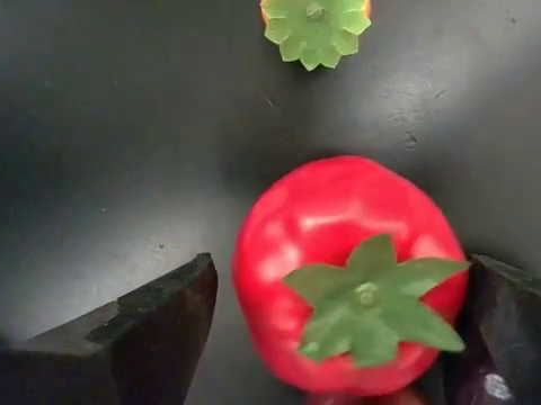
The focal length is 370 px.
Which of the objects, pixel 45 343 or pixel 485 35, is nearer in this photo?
pixel 45 343

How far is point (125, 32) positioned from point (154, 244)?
0.080m

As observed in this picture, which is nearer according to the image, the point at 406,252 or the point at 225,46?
the point at 406,252

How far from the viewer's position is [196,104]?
5.38 inches

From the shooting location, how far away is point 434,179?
135mm

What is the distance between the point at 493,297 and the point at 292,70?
0.097m

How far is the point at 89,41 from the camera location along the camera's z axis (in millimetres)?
134

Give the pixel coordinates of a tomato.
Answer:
(347, 294)

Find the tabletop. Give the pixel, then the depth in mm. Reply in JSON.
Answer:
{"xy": [80, 146], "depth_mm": 146}

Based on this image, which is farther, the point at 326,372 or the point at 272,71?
the point at 272,71

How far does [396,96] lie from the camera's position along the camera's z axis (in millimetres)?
128

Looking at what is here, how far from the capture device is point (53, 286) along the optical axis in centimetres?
16.4

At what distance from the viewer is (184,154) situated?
0.467 feet

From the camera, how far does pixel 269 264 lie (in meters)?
0.099

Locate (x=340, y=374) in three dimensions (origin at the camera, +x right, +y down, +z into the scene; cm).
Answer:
(2.0, 4.8, 9.9)

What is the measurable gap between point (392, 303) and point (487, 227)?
8.1 cm

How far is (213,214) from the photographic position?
0.486 ft

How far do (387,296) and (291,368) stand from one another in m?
0.038

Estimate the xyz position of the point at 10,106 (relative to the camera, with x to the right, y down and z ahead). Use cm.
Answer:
(-9.5, -3.5, 14.4)
